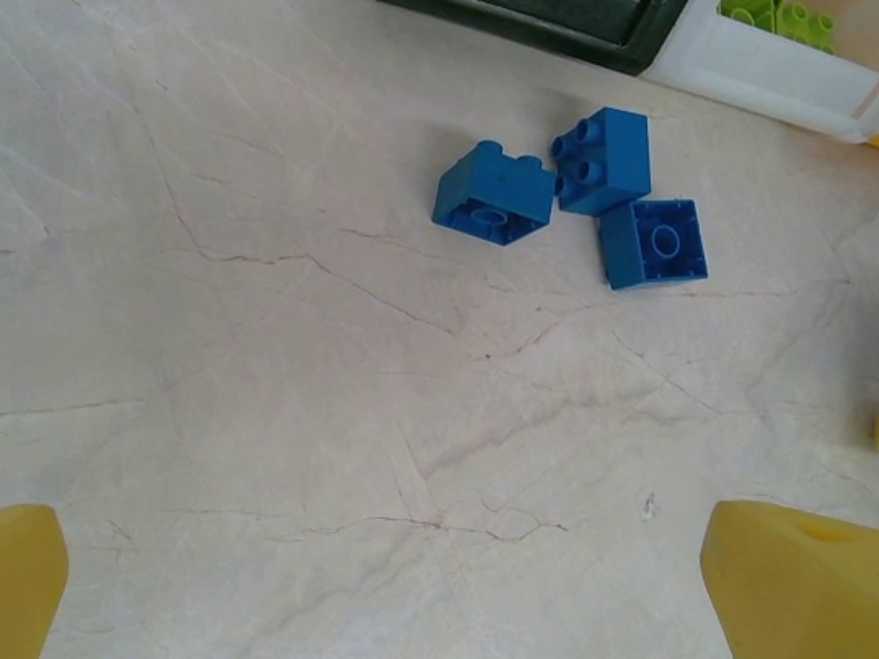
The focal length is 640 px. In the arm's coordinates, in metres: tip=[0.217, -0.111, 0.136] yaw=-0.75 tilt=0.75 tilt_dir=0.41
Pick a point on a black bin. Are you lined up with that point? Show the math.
Black bin: at (602, 4)
Going straight down, the gripper lands at: (249, 486)
Error right in the image ≈ 0.112 m
Error up in the image ≈ 0.166 m
Image right, in the arm's axes = (cos(yaw), sin(yaw)) = (cos(-0.75), sin(-0.75)) = (0.732, -0.682)
Image up, in the arm's axes = (-sin(yaw), cos(yaw)) = (0.682, 0.732)
Move = error right × image right + error up × image up = 0.112 × (0.732, -0.682) + 0.166 × (0.682, 0.732) = (0.195, 0.045) m
New position = tip + move = (0.217, -0.111) + (0.195, 0.045) = (0.412, -0.066) m
Distance to move = √(0.195² + 0.045²) = 0.200 m
Lined up (within 0.02 m)? 0.200 ≥ 0.02, so no
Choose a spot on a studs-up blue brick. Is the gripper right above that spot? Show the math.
Studs-up blue brick: at (493, 196)
Going straight down, the gripper lands at: (249, 486)
Error right in the image ≈ 0.071 m
Error up in the image ≈ 0.092 m
Image right, in the arm's axes = (cos(yaw), sin(yaw)) = (cos(-0.75), sin(-0.75)) = (0.732, -0.682)
Image up, in the arm's axes = (-sin(yaw), cos(yaw)) = (0.682, 0.732)
Move = error right × image right + error up × image up = 0.071 × (0.732, -0.682) + 0.092 × (0.682, 0.732) = (0.115, 0.019) m
New position = tip + move = (0.217, -0.111) + (0.115, 0.019) = (0.332, -0.092) m
Distance to move = √(0.115² + 0.019²) = 0.117 m
Lined up (within 0.02 m)? 0.117 ≥ 0.02, so no
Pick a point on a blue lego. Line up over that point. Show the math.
Blue lego: at (649, 237)
Going straight down, the gripper lands at: (249, 486)
Error right in the image ≈ 0.145 m
Error up in the image ≈ 0.088 m
Image right, in the arm's axes = (cos(yaw), sin(yaw)) = (cos(-0.75), sin(-0.75)) = (0.732, -0.682)
Image up, in the arm's axes = (-sin(yaw), cos(yaw)) = (0.682, 0.732)
Move = error right × image right + error up × image up = 0.145 × (0.732, -0.682) + 0.088 × (0.682, 0.732) = (0.166, -0.034) m
New position = tip + move = (0.217, -0.111) + (0.166, -0.034) = (0.383, -0.145) m
Distance to move = √(0.166² + (-0.034)²) = 0.169 m
Already lined up (within 0.02 m)? 0.169 ≥ 0.02, so no
